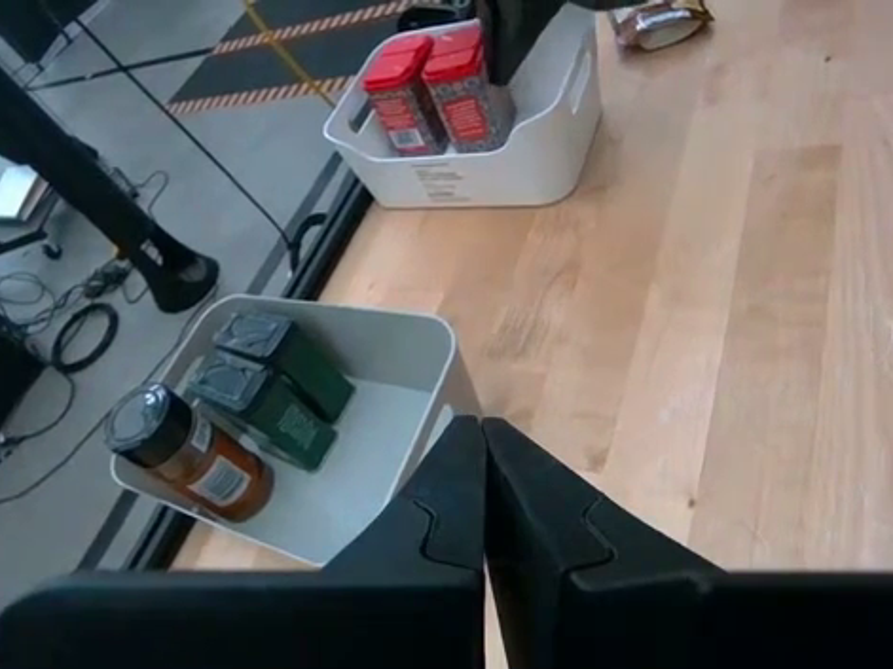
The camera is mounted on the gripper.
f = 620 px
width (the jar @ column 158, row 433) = 0.039 metres
